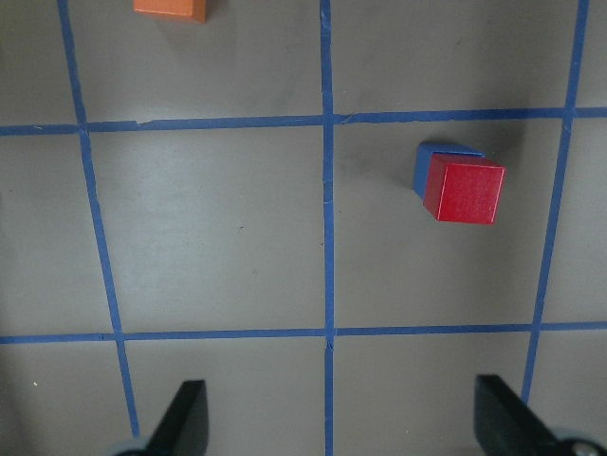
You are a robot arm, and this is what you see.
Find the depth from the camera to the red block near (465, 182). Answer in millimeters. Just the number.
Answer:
358
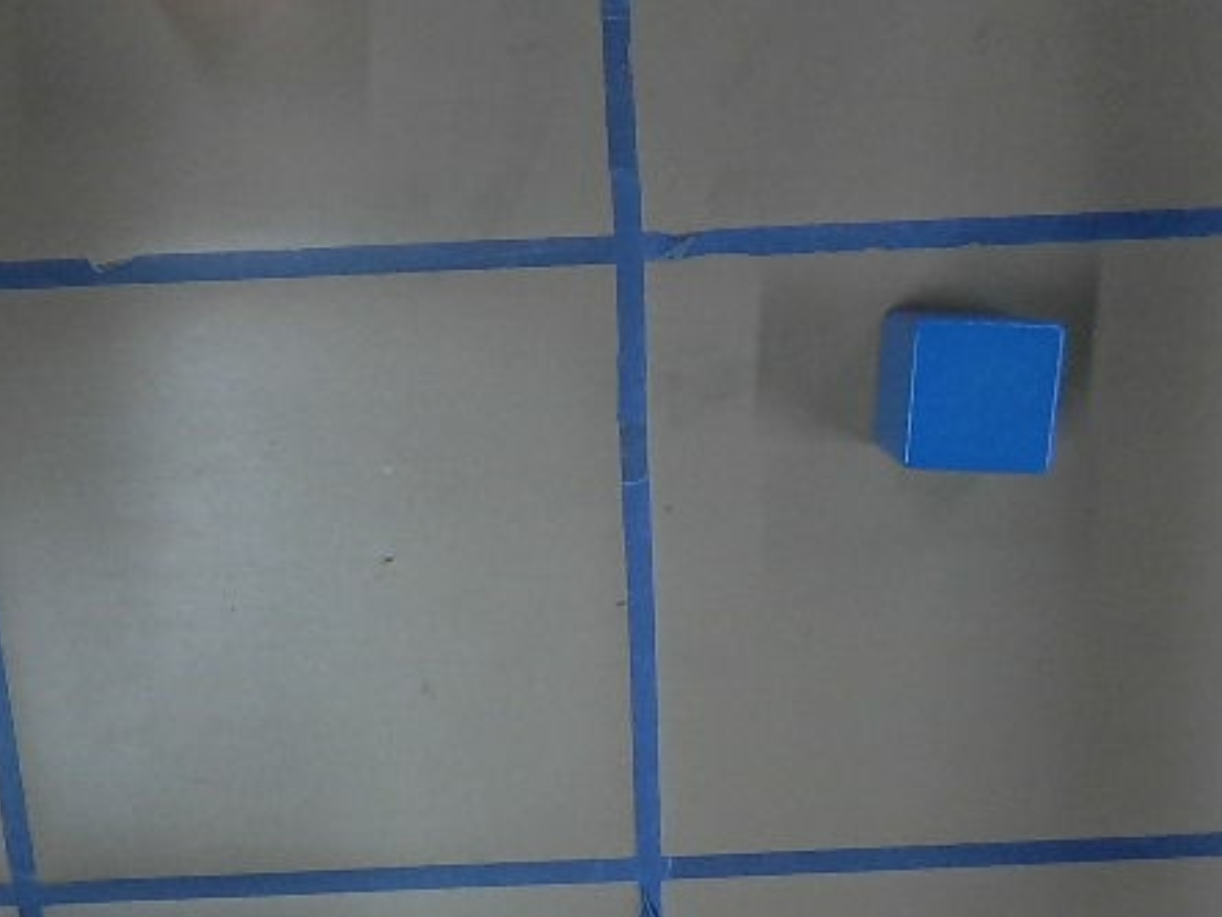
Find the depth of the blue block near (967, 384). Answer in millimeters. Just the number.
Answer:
414
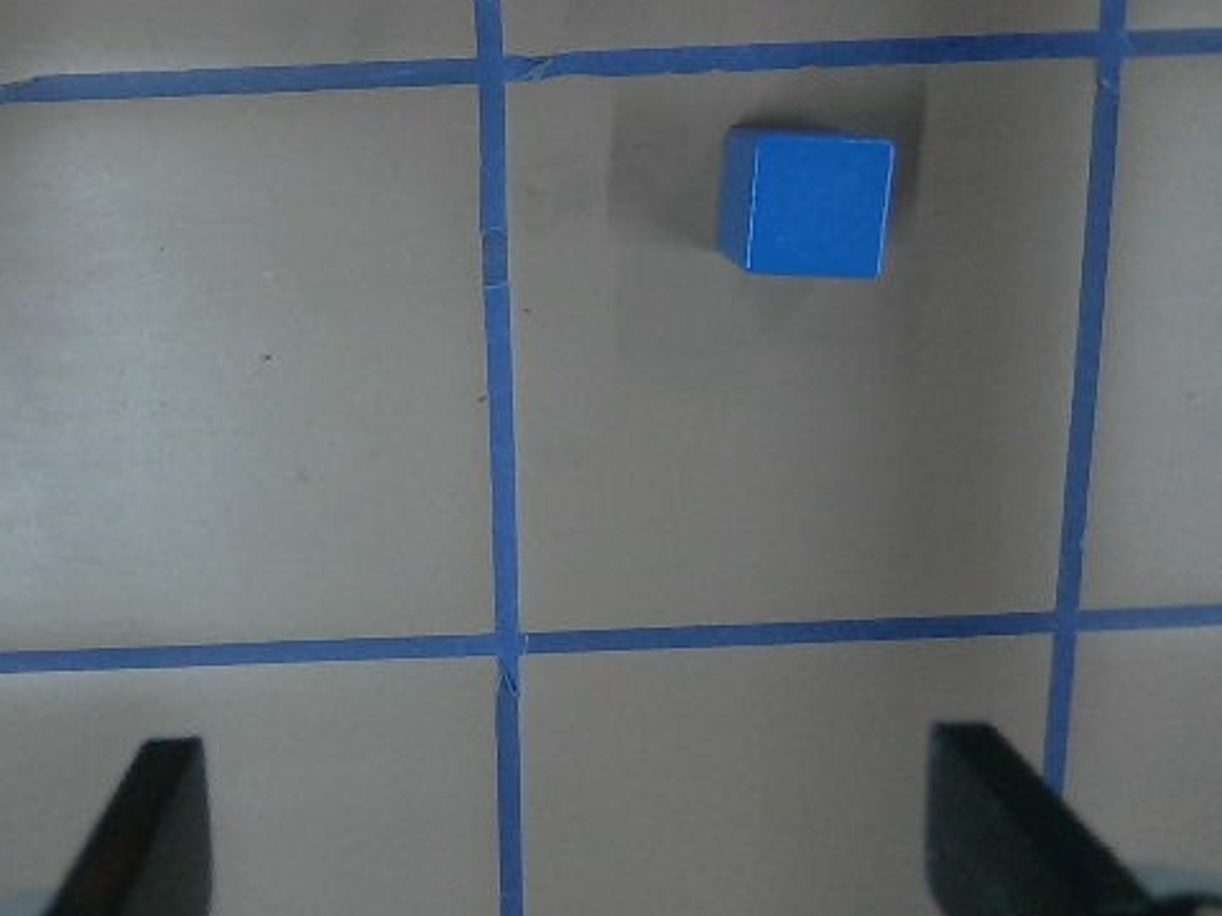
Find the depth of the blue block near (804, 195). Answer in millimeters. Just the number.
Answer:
414
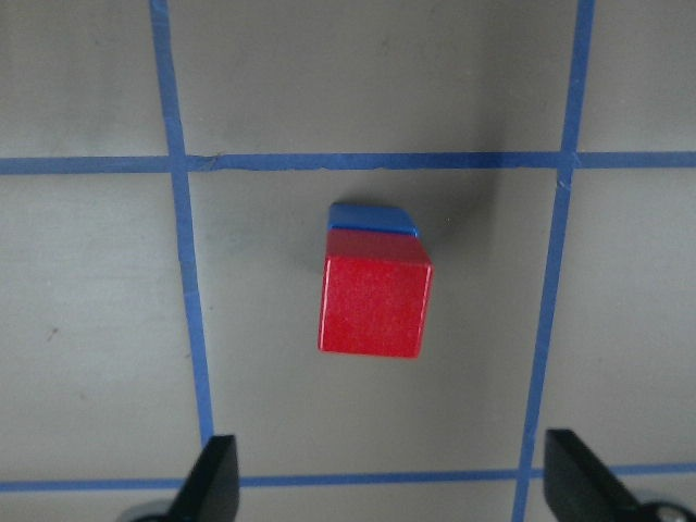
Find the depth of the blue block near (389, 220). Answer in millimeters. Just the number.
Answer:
286
